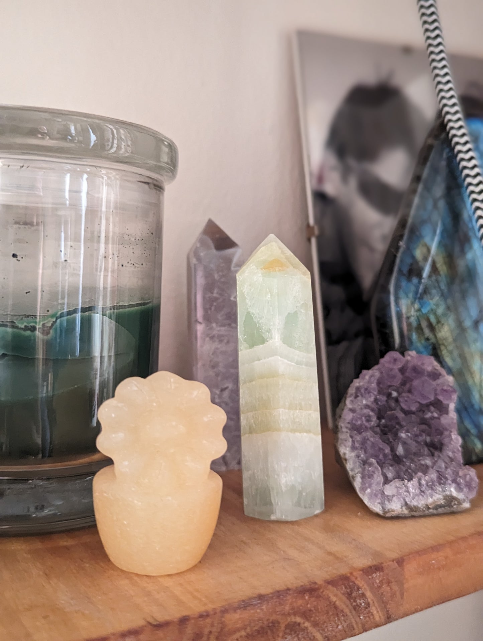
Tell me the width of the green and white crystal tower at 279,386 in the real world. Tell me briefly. About 2.3 cm.
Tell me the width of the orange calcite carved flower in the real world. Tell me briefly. About 3.1 cm.
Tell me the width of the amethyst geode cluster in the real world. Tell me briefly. About 3.6 cm.
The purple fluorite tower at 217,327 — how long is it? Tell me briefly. I'd guess 8.5 cm.
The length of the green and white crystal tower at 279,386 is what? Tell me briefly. 8.4 cm, roughly.
